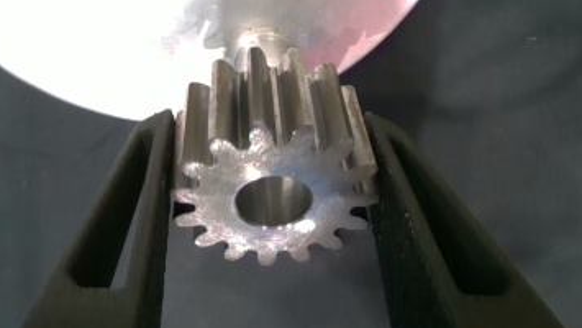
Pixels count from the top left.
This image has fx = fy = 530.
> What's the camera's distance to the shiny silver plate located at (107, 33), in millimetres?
~130 millimetres
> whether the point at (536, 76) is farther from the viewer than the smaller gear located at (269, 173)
Yes
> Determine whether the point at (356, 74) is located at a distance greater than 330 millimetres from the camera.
No
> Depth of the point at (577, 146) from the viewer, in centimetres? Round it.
~19 centimetres
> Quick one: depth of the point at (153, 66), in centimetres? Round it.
~14 centimetres
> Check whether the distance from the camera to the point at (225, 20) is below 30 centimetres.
Yes
